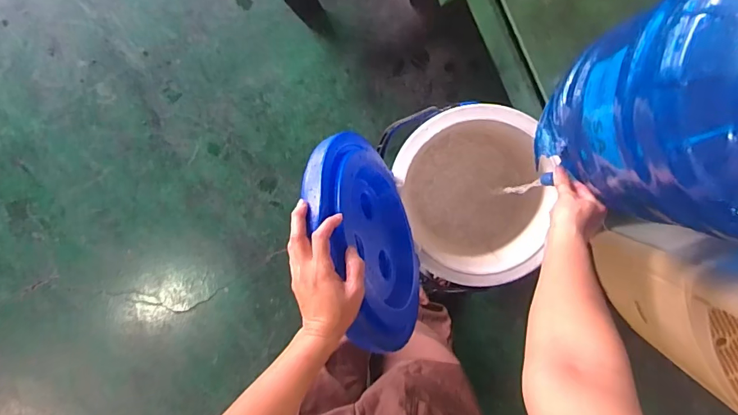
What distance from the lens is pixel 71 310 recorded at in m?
1.41

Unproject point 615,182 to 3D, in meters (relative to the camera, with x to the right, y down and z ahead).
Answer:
(0.297, -0.030, 0.543)

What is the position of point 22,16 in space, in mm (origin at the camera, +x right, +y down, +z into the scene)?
(-1023, -564, 1321)

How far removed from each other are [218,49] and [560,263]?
1.12 meters

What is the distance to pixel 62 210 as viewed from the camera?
131.1 centimetres

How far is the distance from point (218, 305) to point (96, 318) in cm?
41.5

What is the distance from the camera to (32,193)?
4.433 feet

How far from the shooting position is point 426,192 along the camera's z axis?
3.272 ft

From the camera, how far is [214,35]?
4.129ft

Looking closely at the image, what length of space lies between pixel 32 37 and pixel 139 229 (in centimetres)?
64.1

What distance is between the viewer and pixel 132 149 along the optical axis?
130.8 cm

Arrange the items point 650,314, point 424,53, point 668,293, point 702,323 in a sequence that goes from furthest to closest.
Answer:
1. point 424,53
2. point 650,314
3. point 668,293
4. point 702,323

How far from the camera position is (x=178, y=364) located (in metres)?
1.35

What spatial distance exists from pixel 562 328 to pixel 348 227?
26.0 cm

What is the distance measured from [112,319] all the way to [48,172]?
478mm

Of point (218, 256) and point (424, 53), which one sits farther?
point (218, 256)

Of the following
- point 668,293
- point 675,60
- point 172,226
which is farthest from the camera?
point 172,226

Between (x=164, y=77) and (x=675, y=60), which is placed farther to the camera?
(x=164, y=77)

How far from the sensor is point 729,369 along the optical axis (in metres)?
0.70

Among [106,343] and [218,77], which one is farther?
[106,343]

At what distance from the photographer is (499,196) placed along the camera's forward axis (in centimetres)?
102.7

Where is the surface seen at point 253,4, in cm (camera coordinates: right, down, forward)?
(-31.8, -55.5, 123.0)

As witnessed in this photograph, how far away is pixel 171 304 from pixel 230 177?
17.32 inches
